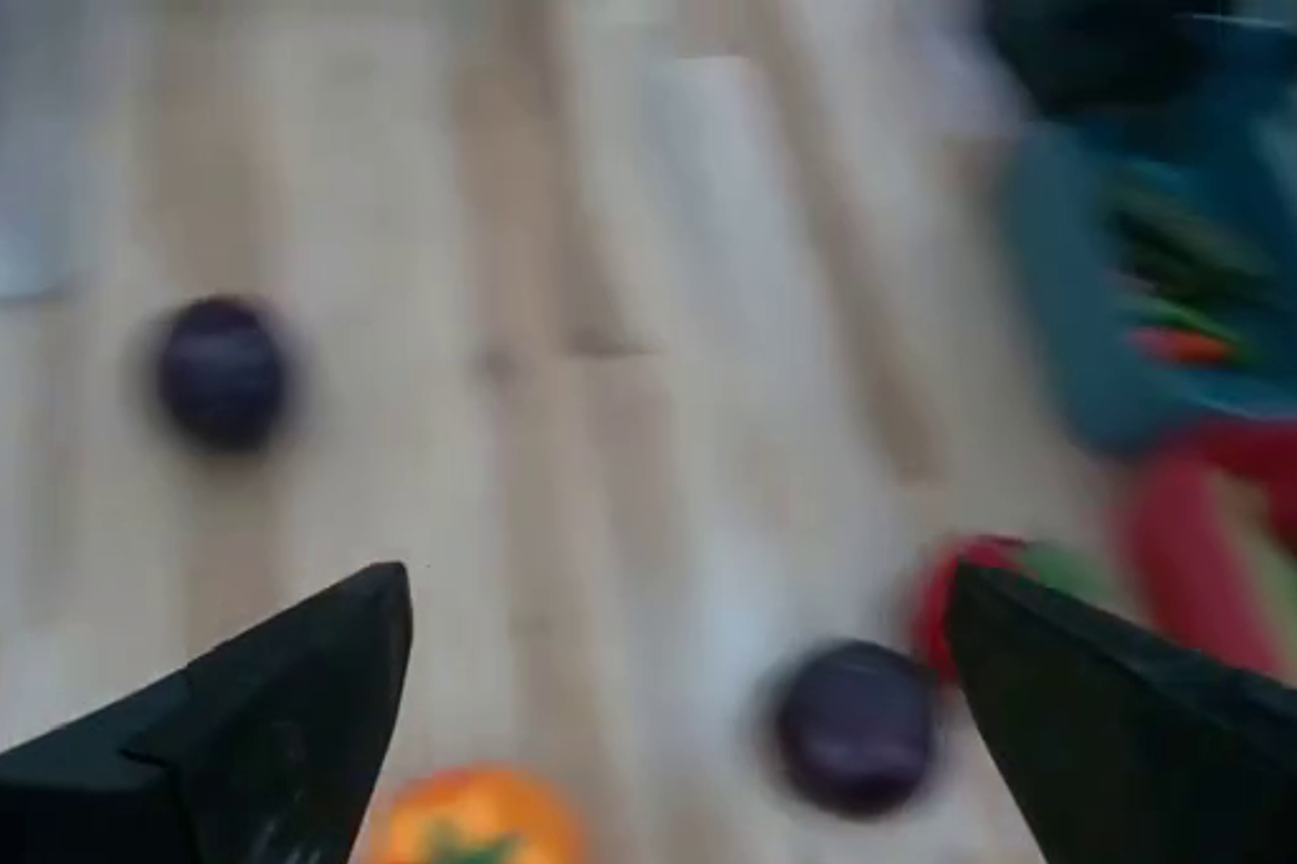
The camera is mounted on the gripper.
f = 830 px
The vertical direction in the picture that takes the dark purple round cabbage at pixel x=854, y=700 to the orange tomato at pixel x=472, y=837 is down.
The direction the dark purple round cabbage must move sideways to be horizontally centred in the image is left.
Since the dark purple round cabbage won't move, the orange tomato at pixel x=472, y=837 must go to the right in the image to meet it.
